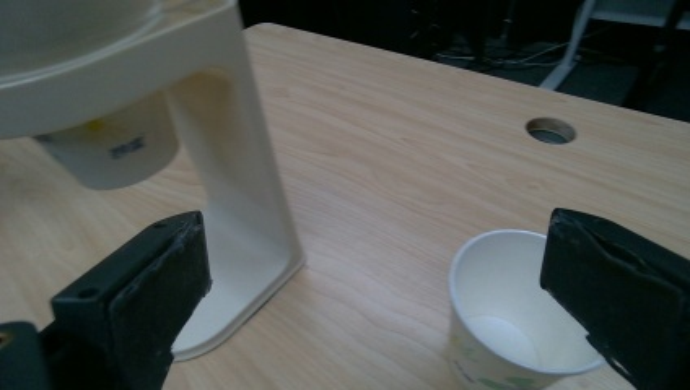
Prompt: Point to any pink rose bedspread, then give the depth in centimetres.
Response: I can't tell, because I don't see any pink rose bedspread.

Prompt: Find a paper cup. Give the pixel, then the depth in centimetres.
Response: column 510, row 312, 22.7 centimeters

